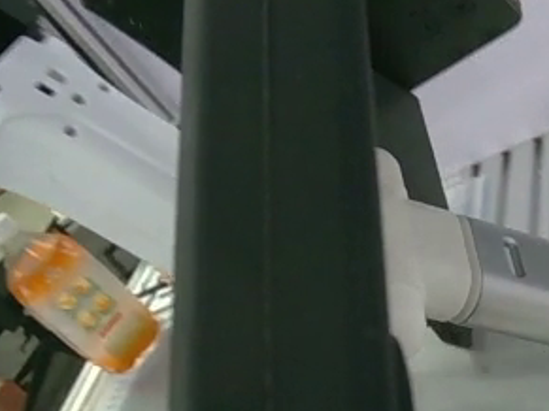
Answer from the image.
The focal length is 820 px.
Question: Between pixel (x=219, y=402) and pixel (x=455, y=19), which is at greater depth?
Answer: pixel (x=455, y=19)

Question: What's the distance from my viewpoint to pixel (x=483, y=336)?
Answer: 20.1 cm

Question: distance camera pixel (x=49, y=104)
Answer: 36.9 cm

Question: How far does the camera sit from pixel (x=538, y=57)?
Answer: 64.3 cm

